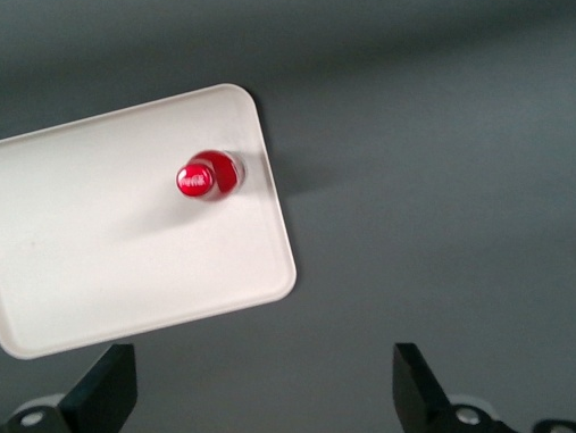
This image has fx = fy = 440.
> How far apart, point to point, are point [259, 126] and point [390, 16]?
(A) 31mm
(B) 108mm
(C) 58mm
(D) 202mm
D
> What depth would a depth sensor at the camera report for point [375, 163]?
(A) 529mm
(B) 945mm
A
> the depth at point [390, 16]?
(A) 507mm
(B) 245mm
A
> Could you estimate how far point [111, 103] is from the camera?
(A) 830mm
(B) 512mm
B
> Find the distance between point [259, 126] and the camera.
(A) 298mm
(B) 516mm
B
